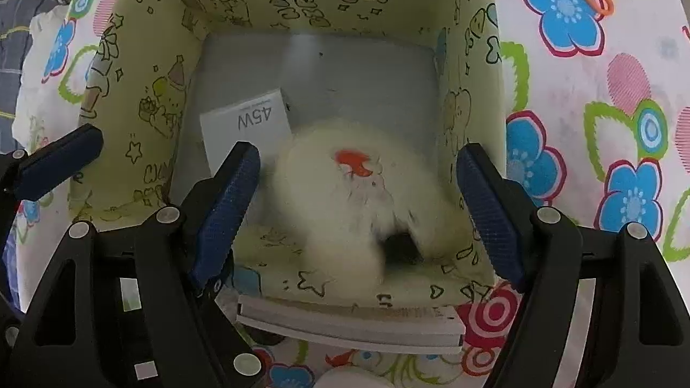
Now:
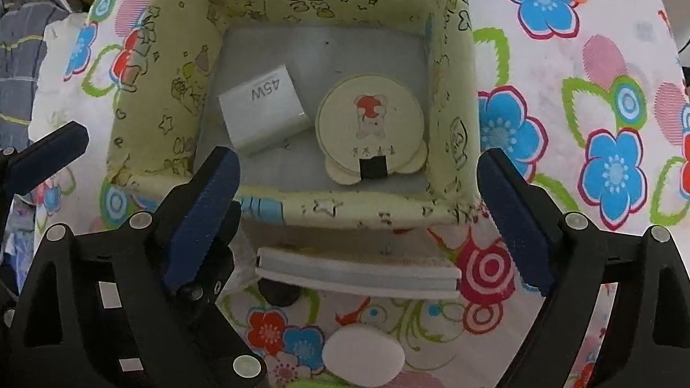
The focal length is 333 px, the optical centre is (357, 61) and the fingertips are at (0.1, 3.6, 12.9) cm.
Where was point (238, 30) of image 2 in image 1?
[219, 37]
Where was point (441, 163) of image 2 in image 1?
[453, 217]
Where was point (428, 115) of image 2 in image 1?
[439, 150]
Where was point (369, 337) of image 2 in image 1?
[361, 379]
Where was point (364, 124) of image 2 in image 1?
[363, 158]
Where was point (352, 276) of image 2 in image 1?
[345, 330]
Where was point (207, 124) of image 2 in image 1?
[185, 145]
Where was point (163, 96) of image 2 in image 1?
[129, 120]
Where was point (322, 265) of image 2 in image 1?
[311, 318]
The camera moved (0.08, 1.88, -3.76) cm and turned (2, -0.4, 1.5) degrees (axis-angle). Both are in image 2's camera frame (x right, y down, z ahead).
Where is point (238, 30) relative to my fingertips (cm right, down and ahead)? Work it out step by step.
Match in image 1: (219, 37)
Lens distortion: small
Without the rotation = (219, 37) rotated by (-2, 0.4, -1.5) degrees = (222, 52)
Disparity in y = 52 - 30 = 22 px
Pixels from centre = 52 - 61 = -9 px
Depth = (focal length * move down - pixels from centre * move ahead) / disparity = (333 * 1.88 - (-9) * (-3.76)) / 22 = (626.04 - 33.84) / 22 = 592.2 / 22 = 26.9 cm
Right of the camera ≈ -10.1 cm
Down from the camera ≈ -2.6 cm
From the fingertips = (right, down, depth) - fingertips = (-10.1, -2.6, 26.9) - (0.1, 3.6, 12.9) = (-10.2, -6.2, 14.0) cm
Between the fingers? no
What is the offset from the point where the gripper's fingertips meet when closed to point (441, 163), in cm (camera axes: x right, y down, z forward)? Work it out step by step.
Match in image 1: (453, 217)
Lens distortion: too large to triangulate
Depth ≈ 16.8 cm
Right of the camera ≈ 4.5 cm
Down from the camera ≈ 5.4 cm
From the fingertips = (right, down, depth) - fingertips = (4.5, 5.4, 16.8) - (0.1, 3.6, 12.9) = (4.4, 1.8, 3.9) cm
Between the fingers? no
